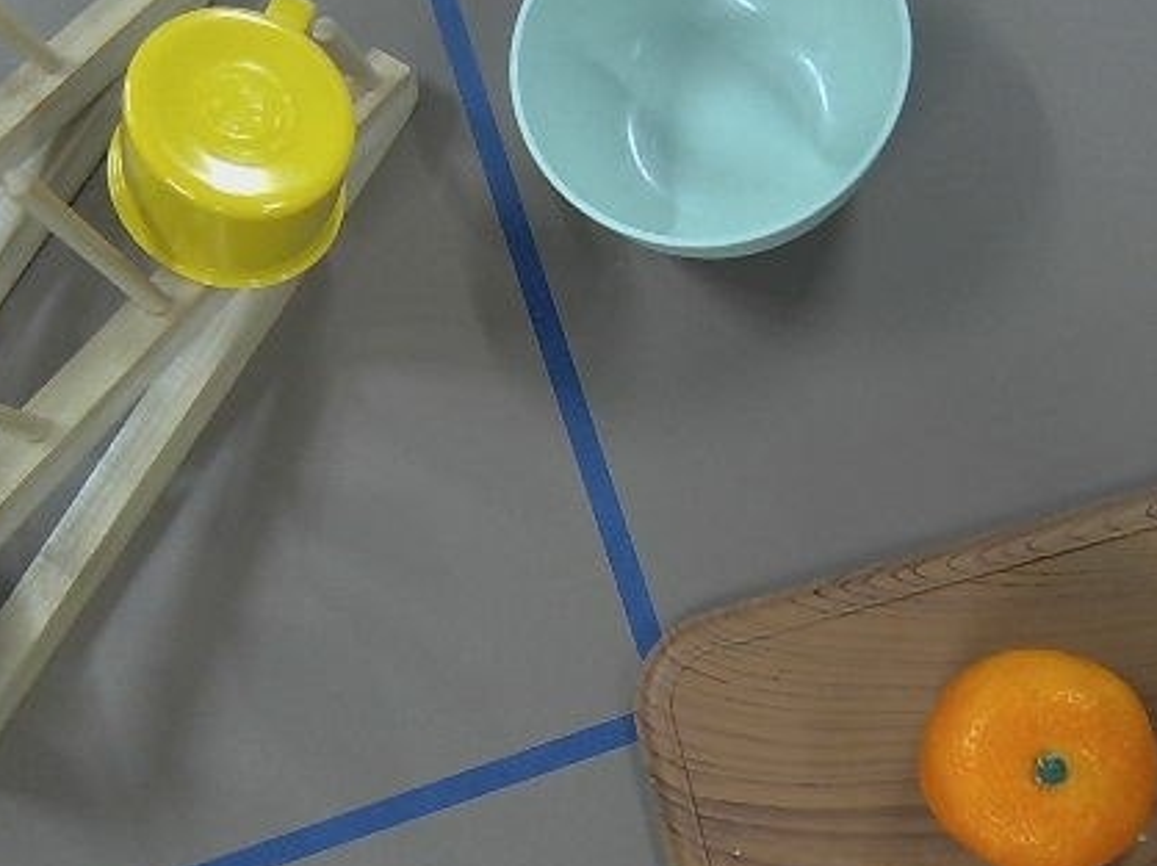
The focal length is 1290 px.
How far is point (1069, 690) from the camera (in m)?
0.377
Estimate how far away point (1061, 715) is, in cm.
37.4
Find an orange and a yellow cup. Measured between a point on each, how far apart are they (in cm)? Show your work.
Orange: pixel (1042, 759), depth ≈ 37.1 cm
Yellow cup: pixel (236, 134), depth ≈ 38.4 cm
Difference in the image plane ≈ 30.1 cm
Depth difference = 38.4 - 37.1 = 1.3 cm
Distance = √(difference in the image plane² + depth difference²) = √(30.1² + 1.3²) = 30.1 cm
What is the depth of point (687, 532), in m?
0.458
